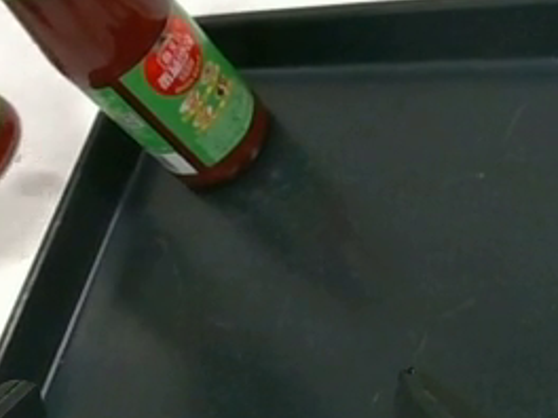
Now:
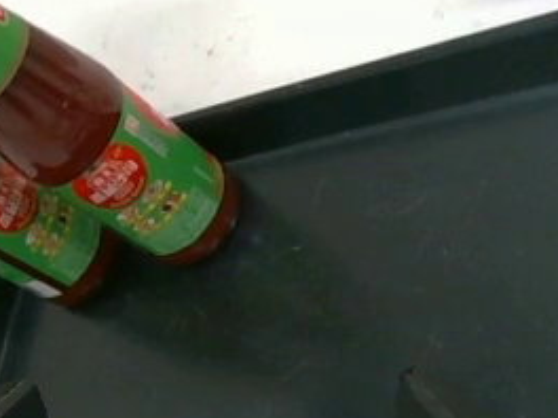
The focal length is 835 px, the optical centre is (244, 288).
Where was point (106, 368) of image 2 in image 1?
[233, 262]
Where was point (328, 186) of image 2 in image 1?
[529, 114]
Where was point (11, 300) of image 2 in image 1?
[130, 169]
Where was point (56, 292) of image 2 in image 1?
[191, 170]
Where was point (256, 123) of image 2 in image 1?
[458, 28]
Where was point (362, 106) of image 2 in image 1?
out of view
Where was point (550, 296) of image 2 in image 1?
out of view
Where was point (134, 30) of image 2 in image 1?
out of view
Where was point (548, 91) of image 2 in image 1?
out of view
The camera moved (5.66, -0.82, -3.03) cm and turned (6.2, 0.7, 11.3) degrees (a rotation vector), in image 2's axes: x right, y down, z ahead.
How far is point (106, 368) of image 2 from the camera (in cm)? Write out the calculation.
Match in image 1: (233, 262)
Lens distortion: small
With the camera's turn undone = (233, 262) rotated by (-6.2, -0.7, -11.3) degrees = (227, 356)
Parallax in x = 227 - 106 = 121 px
Pixels from centre = 227 - 244 = -17 px
Depth = (focal length * move right - pixels from centre * move ahead) / parallax = (835 * 5.66 - (-17) * (-3.03)) / 121 = (4726.1 - 51.51) / 121 = 4674.59 / 121 = 38.6 cm
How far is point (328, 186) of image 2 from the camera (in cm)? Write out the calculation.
Match in image 1: (529, 114)
Lens distortion: small
With the camera's turn undone = (529, 114) rotated by (-6.2, -0.7, -11.3) degrees = (482, 157)
Parallax in x = 482 - 328 = 154 px
Pixels from centre = 482 - 244 = 238 px
Depth = (focal length * move right - pixels from centre * move ahead) / parallax = (835 * 5.66 - 238 * (-3.03)) / 154 = (4726.1 - (-721.14)) / 154 = 5447.24 / 154 = 35.4 cm
